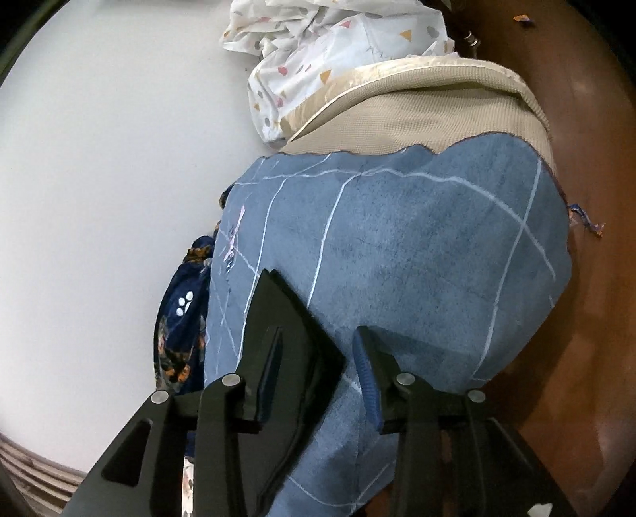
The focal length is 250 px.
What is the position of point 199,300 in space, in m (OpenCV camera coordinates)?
(-0.316, 0.080, 0.606)

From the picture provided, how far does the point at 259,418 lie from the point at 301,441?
0.377 ft

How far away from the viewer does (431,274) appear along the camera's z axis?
10.7 centimetres

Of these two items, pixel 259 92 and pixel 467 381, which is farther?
pixel 259 92

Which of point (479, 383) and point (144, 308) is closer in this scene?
point (479, 383)

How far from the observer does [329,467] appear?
12.7cm

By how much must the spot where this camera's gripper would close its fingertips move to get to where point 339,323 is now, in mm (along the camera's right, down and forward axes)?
(12, -5, 13)

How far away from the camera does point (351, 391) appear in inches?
4.98

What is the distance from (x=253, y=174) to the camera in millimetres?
476

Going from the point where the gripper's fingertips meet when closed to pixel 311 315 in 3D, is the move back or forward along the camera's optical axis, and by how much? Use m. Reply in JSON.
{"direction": "forward", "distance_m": 0.039}

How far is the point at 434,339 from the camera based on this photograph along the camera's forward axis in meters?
0.105

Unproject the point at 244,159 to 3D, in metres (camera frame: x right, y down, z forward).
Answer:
(-0.225, -0.346, 0.690)

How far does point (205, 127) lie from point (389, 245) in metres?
0.749

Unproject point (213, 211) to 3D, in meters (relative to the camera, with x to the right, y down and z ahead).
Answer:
(-0.314, -0.180, 0.687)

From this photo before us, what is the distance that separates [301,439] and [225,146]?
76.3 cm

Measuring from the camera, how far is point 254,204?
0.329 metres

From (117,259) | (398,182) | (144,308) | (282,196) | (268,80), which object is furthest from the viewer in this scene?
(144,308)

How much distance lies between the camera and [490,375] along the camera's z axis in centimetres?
10.9

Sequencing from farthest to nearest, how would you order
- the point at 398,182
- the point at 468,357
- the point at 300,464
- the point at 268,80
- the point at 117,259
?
the point at 117,259, the point at 268,80, the point at 300,464, the point at 398,182, the point at 468,357

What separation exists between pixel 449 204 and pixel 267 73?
0.620m

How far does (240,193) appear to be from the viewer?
18.02 inches

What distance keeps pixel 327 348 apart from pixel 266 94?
2.078 ft

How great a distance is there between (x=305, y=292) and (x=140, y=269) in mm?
694

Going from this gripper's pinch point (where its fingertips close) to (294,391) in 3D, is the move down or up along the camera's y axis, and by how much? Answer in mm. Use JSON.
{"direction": "down", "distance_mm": 48}

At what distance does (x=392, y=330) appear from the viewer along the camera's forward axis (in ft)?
0.378

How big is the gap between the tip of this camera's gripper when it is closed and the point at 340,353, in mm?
21

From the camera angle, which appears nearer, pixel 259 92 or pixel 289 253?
pixel 289 253
